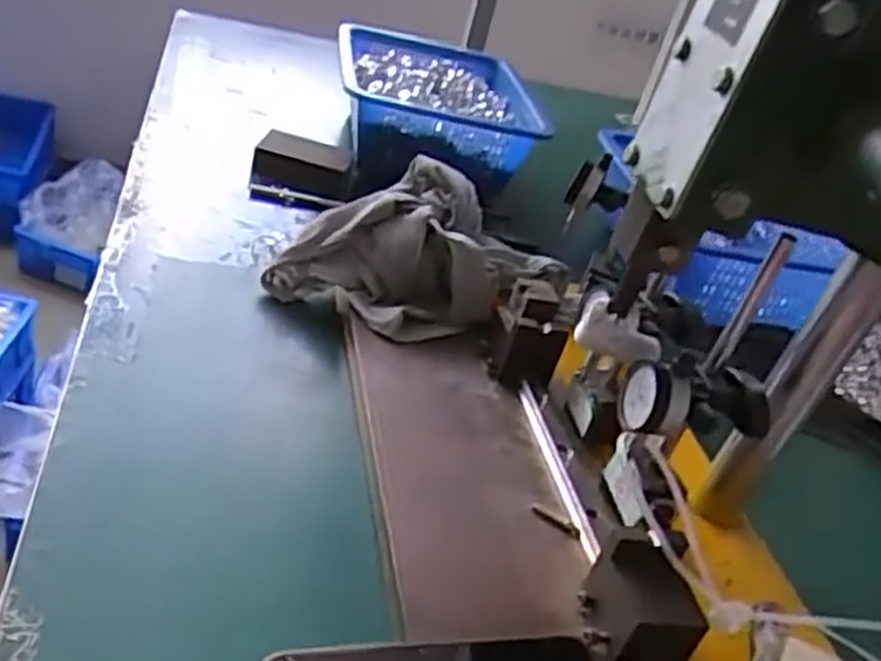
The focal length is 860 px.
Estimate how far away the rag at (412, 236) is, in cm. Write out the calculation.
Edge pixels: (260, 280), (566, 269)
True size ≈ 25.2 cm
Size in pixels = √((566 − 260)² + (280 − 269)²) = 306 px
Depth = focal length × true size / size in pixels = 860 × 25.2 / 306 = 70.8 cm
